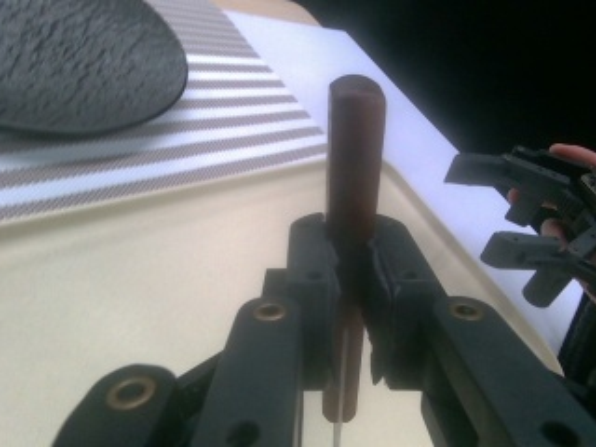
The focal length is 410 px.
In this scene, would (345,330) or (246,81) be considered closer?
(345,330)

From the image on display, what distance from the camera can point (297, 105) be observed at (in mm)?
406

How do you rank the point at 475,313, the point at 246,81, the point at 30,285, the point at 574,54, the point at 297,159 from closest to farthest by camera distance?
the point at 475,313
the point at 30,285
the point at 297,159
the point at 246,81
the point at 574,54

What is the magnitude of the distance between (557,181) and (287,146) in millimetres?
209

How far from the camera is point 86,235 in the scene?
20.6cm

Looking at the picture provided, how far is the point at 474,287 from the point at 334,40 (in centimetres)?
40.9

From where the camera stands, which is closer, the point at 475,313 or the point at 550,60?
the point at 475,313

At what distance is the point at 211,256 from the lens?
23.9 cm

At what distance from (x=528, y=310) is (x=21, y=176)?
0.417m

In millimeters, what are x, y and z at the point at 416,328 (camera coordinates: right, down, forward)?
(22, 20, 75)

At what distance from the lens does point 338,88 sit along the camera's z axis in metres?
0.079

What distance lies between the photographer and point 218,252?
0.795 ft

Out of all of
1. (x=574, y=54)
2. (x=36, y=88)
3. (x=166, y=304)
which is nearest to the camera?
(x=166, y=304)

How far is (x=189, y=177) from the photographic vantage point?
27.2 centimetres

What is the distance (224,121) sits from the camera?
329 mm

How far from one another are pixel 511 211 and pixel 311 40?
35.5 centimetres

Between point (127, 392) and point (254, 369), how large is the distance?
1.8 centimetres

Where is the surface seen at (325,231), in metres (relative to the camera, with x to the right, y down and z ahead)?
(0.007, 0.002, 0.098)

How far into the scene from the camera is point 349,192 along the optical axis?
8.8 centimetres

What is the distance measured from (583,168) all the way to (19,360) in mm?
351

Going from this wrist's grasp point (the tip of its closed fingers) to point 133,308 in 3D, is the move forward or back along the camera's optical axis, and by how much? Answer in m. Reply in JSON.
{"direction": "forward", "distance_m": 0.084}

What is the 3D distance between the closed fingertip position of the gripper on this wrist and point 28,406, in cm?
13.6

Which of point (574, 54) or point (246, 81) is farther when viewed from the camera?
point (574, 54)

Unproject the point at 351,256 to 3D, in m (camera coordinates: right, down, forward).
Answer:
(0.013, 0.008, 0.096)

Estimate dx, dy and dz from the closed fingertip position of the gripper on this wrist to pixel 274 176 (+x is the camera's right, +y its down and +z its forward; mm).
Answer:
(-29, -43, 192)

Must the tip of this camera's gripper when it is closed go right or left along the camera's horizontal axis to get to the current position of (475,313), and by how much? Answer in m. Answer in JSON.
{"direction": "right", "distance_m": 0.019}

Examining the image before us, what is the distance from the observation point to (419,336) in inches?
2.98
